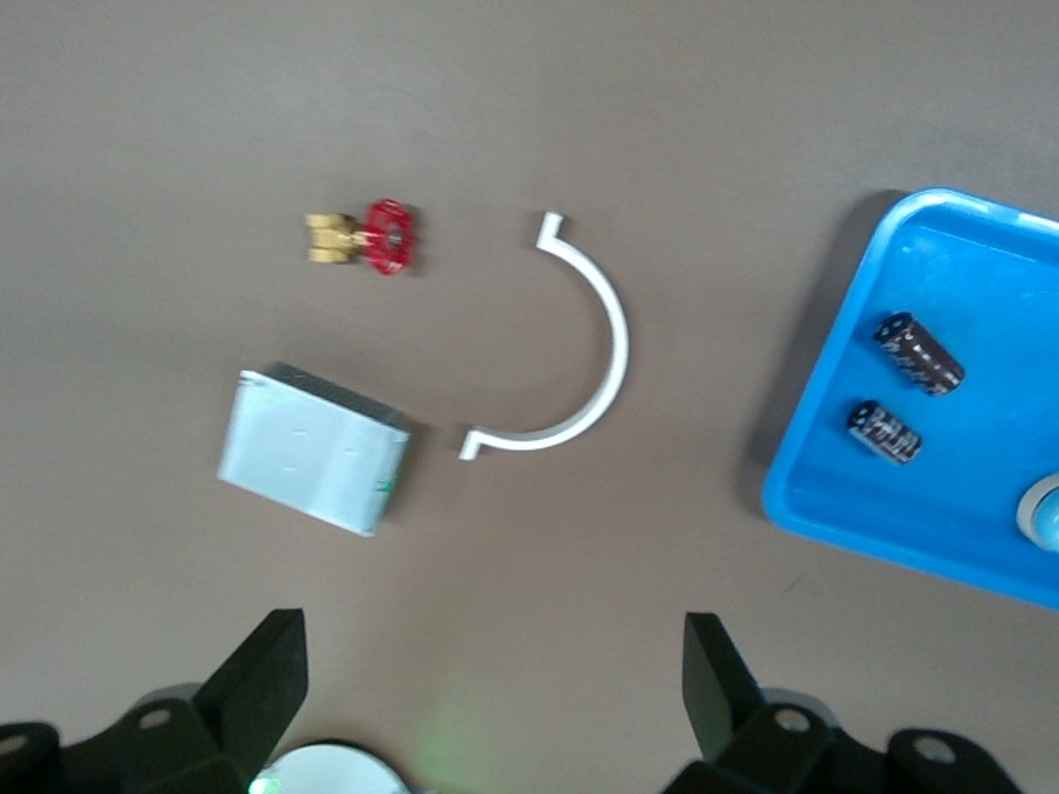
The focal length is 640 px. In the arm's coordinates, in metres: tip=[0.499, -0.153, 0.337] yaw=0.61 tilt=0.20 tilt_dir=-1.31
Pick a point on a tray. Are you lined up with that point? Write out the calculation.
Tray: at (800, 493)
Spot straight below the gripper: (552, 360)
Gap right in the image ≈ 0.197 m
Gap up in the image ≈ -0.111 m
Image right, in the arm's axes = (cos(yaw), sin(yaw)) = (cos(0.61), sin(0.61)) = (0.820, 0.573)
Image up, in the arm's axes = (-sin(yaw), cos(yaw)) = (-0.573, 0.820)
Move = gap right · image right + gap up · image up = 0.197 · (0.820, 0.573) + (-0.111) · (-0.573, 0.820) = (0.225, 0.022) m
Goal = tip + move = (0.499, -0.153) + (0.225, 0.022) = (0.724, -0.131) m
Distance to move = √(0.225² + 0.022²) = 0.226 m
Lined up (within 0.02 m)? 0.226 ≥ 0.02, so no
